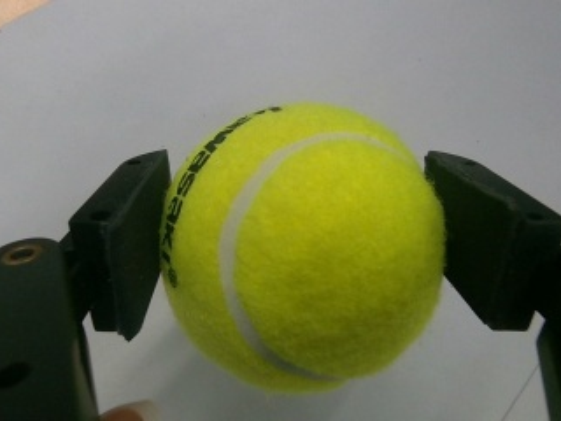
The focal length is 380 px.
How far into the scene is the yellow-green tennis ball seen at (304,251), counting from the camera? Answer in millimetres. No need to be exact. Number only.
58
Estimate the distance from the camera to the surface at (234,227). Answer in millimetres. No need to be exact. Number only.
60
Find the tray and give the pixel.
Not in frame
